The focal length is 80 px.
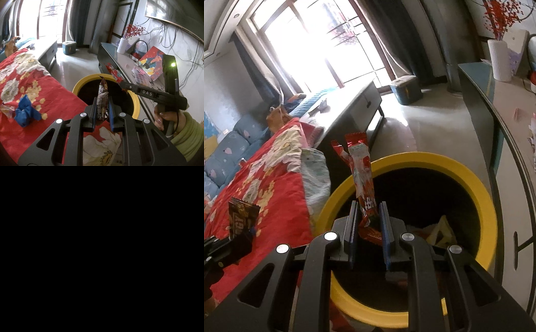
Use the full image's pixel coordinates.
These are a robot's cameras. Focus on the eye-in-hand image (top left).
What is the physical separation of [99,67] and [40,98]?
1171mm

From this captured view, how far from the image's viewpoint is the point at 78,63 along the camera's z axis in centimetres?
133.3

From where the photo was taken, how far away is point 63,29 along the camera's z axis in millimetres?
1521

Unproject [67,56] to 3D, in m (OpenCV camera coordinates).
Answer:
(-0.732, -0.532, 1.472)

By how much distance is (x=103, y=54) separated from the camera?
1.035 meters

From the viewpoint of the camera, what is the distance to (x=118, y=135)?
0.160 meters

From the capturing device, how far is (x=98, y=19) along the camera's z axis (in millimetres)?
1224

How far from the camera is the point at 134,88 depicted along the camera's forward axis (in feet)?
0.527

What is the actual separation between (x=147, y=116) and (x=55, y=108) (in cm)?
44.9

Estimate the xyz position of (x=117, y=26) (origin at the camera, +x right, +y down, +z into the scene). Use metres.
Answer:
(0.323, -1.138, 1.329)

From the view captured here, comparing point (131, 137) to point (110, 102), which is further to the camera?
point (110, 102)

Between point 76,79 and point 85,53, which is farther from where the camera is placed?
point 85,53

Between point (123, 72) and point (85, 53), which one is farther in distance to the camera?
point (85, 53)

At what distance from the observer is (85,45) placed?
6.058 feet

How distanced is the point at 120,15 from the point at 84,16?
0.785 m

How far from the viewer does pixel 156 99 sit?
0.116m

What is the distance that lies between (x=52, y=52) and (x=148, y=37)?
134.1 centimetres
